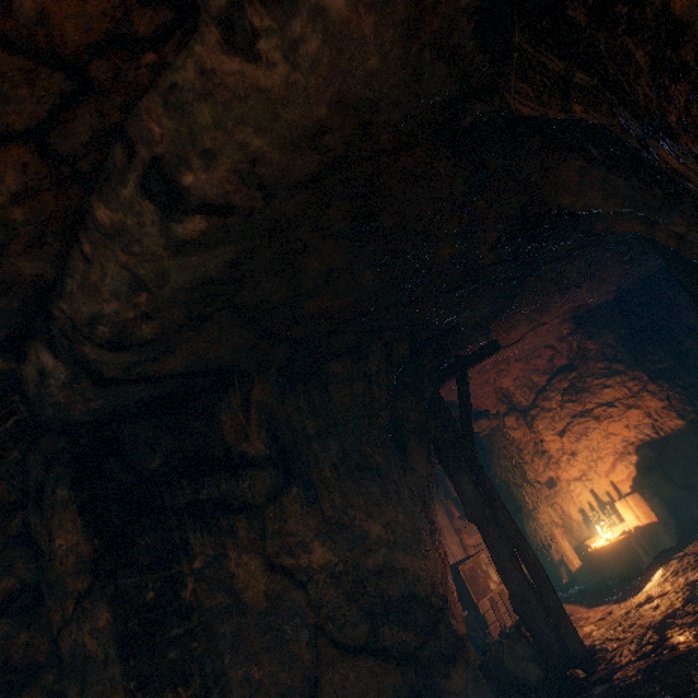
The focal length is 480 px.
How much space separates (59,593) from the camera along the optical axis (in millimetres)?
4727

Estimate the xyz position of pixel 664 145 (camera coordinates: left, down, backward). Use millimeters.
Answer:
(-1577, -1021, -2172)

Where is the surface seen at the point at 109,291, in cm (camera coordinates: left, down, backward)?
(191, -49, -407)

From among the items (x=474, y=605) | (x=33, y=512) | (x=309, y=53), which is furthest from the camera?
(x=474, y=605)

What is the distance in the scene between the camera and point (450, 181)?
4133 mm

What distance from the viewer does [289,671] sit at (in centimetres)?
478

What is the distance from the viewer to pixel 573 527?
11.1m

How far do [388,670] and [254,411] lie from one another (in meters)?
3.17

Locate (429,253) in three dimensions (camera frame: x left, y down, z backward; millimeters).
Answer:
(-877, -1040, -5024)

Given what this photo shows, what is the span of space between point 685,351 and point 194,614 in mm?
9701

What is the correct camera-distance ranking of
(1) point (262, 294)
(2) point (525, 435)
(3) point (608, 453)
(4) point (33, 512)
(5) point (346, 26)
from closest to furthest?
(5) point (346, 26) → (1) point (262, 294) → (4) point (33, 512) → (3) point (608, 453) → (2) point (525, 435)

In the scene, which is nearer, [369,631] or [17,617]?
[17,617]

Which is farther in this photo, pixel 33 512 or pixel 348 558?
pixel 348 558

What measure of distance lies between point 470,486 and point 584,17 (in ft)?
20.1

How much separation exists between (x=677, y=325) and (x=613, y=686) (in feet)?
23.5

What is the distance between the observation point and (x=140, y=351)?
4.45 metres

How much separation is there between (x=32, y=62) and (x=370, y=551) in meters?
5.55

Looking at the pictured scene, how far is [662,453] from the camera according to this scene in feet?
31.2

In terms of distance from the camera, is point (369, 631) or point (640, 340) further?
point (640, 340)

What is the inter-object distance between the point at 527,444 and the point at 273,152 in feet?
33.7

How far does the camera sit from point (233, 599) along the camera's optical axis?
4.82 metres

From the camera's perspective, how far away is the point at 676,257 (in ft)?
20.0

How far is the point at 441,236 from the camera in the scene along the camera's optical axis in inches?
193
